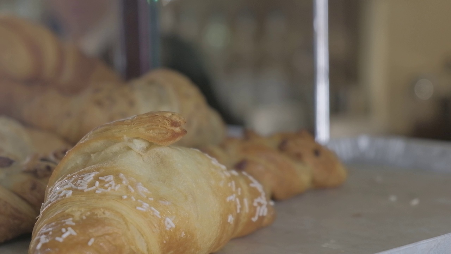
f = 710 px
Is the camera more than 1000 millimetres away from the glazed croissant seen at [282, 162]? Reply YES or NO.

NO

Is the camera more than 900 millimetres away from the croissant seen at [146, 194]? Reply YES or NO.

NO

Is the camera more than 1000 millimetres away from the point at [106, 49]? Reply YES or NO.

NO

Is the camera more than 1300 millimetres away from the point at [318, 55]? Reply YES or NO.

NO

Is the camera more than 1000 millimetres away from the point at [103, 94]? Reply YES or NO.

NO

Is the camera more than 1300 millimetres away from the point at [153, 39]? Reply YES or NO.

NO

